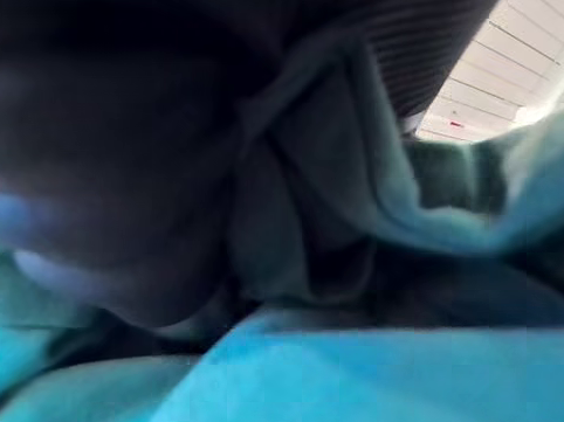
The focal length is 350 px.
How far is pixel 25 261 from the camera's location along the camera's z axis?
0.209 ft

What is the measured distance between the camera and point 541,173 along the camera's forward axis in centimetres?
6.7

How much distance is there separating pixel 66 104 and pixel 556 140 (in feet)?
0.269

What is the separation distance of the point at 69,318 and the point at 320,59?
0.218 ft

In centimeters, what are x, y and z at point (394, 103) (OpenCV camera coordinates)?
(2.6, -2.4, 8.3)

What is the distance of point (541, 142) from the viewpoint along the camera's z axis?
0.070 m

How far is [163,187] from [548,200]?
0.070 m

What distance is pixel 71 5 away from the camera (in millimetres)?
42

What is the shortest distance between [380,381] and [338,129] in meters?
0.042

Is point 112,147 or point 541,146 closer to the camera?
point 112,147

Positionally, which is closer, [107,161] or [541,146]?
[107,161]

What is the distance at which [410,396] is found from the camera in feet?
0.151

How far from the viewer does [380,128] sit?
0.062 meters

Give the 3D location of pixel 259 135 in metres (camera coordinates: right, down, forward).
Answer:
(-0.004, -0.013, 0.063)

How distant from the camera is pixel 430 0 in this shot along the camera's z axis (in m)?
0.067

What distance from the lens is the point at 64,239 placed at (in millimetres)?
55

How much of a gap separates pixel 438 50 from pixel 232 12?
49mm

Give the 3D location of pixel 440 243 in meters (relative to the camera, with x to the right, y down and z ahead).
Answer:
(0.031, 0.007, 0.068)

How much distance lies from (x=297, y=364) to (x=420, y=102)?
6.7 cm

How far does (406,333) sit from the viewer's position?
0.177 feet
